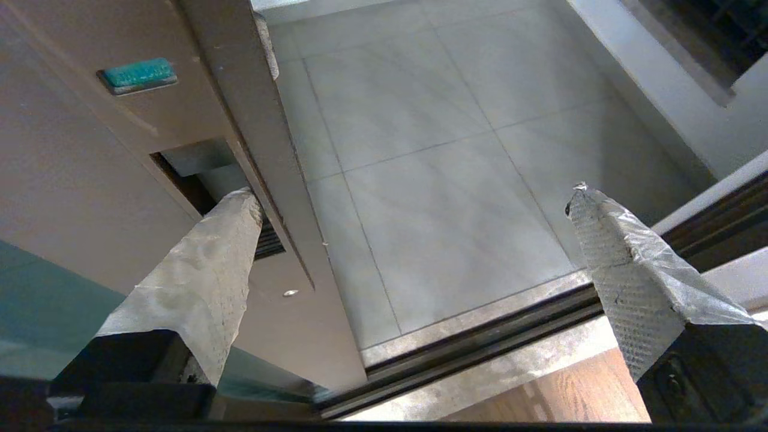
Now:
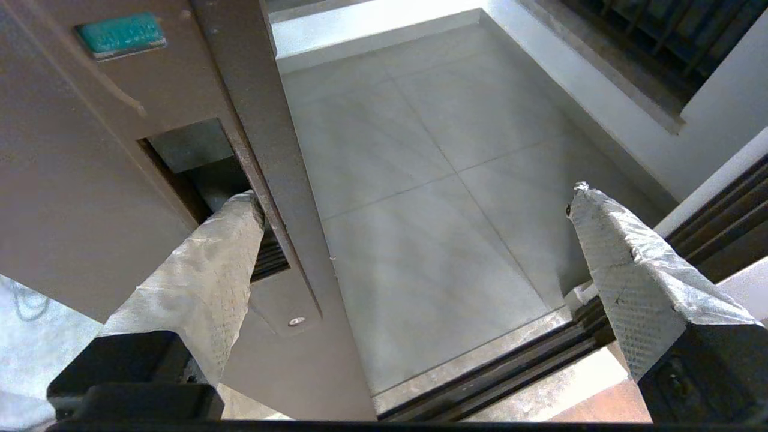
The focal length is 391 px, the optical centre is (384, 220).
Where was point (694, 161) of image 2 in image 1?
[738, 134]
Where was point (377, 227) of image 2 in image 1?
[413, 177]
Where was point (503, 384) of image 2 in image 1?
[525, 333]
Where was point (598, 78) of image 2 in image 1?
[649, 42]
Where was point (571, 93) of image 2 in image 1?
[617, 57]
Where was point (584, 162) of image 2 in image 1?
[621, 128]
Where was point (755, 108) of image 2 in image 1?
out of view
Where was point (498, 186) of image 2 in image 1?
[534, 146]
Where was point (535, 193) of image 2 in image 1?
[570, 156]
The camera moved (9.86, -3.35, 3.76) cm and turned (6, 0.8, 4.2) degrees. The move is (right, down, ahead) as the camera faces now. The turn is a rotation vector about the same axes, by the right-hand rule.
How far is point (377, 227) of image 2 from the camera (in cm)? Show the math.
In image 1: (413, 177)
Lens distortion: small
Corrected for the turn = (413, 177) rotated by (-6, -0.8, -4.2) degrees = (406, 216)
Parallax in x = 406 - 377 = 29 px
Pixels from centre = 406 - 384 = 22 px
Depth = (focal length × move right - pixels from centre × move ahead) / parallax = (391 × 9.86 - 22 × 3.76) / 29 = (3855.26 - 82.72) / 29 = 3772.54 / 29 = 130.1 cm
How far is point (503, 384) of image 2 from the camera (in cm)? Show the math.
In image 1: (525, 333)
Lens distortion: small
Corrected for the turn = (525, 333) rotated by (-6, -0.8, -4.2) degrees = (533, 367)
Parallax in x = 533 - 503 = 30 px
Pixels from centre = 533 - 384 = 149 px
Depth = (focal length × move right - pixels from centre × move ahead) / parallax = (391 × 9.86 - 149 × 3.76) / 30 = (3855.26 - 560.24) / 30 = 3295.02 / 30 = 109.8 cm
